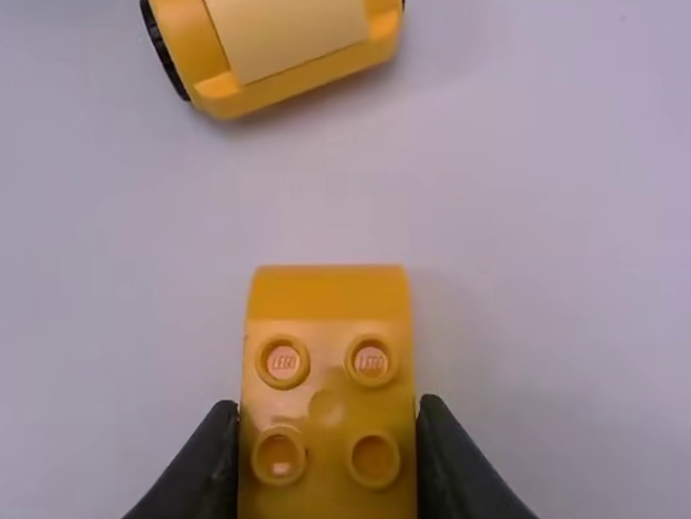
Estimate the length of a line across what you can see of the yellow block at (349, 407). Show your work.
Real span ≈ 3.1 cm
Edges: (241, 407), (414, 407)
Apparent span = 414 − 241 = 173 px
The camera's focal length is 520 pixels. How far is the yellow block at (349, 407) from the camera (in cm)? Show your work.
Distance = focal length × real span ÷ apparent span = 520 × 3.1 ÷ 173 = 9.3 cm
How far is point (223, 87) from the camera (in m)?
0.117
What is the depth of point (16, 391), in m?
0.119
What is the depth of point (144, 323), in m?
0.122
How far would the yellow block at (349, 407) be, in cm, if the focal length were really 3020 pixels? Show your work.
Distance = focal length × real span ÷ apparent span = 3020 × 3.1 ÷ 173 = 54.1 cm
